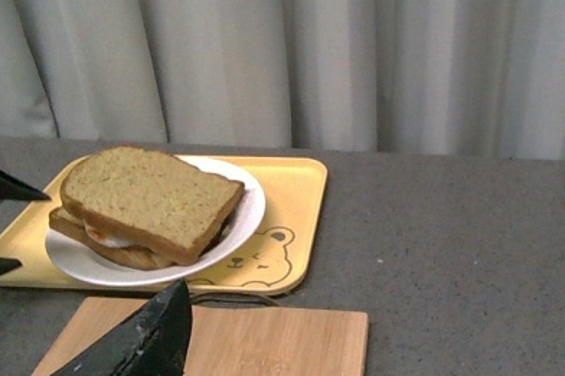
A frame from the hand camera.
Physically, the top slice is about 15 cm in length.
